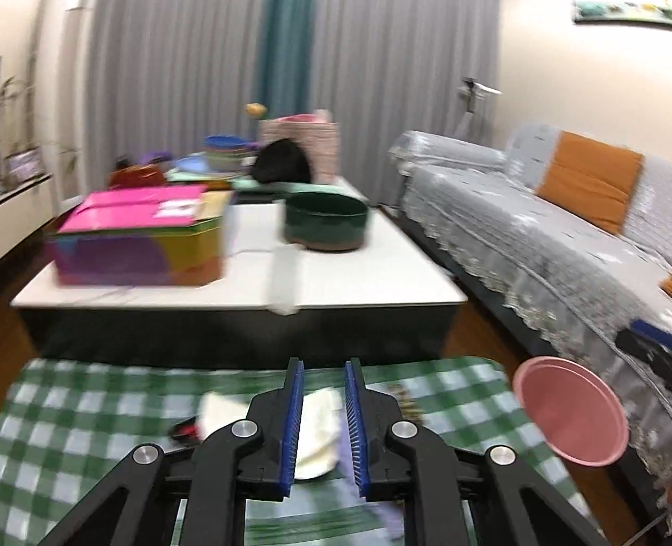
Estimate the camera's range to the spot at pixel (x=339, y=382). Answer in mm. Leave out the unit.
374
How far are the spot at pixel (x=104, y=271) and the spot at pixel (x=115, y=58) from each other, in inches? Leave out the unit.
83.5
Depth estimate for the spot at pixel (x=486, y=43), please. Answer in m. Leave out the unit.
1.829
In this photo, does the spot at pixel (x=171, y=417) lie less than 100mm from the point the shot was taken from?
No
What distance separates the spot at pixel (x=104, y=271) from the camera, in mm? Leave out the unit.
310
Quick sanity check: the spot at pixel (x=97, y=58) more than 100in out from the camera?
No
